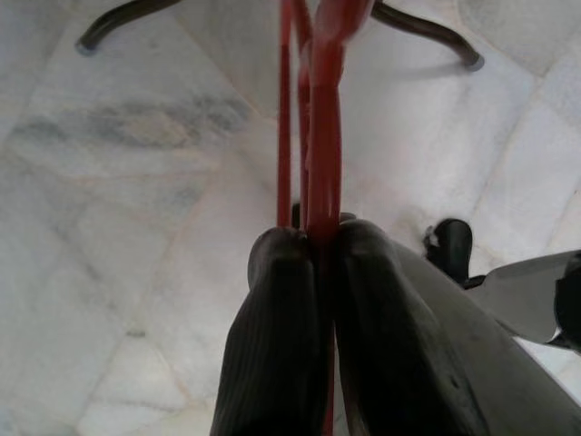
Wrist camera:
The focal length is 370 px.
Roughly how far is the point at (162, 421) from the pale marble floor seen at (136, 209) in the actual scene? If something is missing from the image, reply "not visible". ~14.7 inches
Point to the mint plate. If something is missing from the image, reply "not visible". not visible
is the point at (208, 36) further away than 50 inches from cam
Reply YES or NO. NO
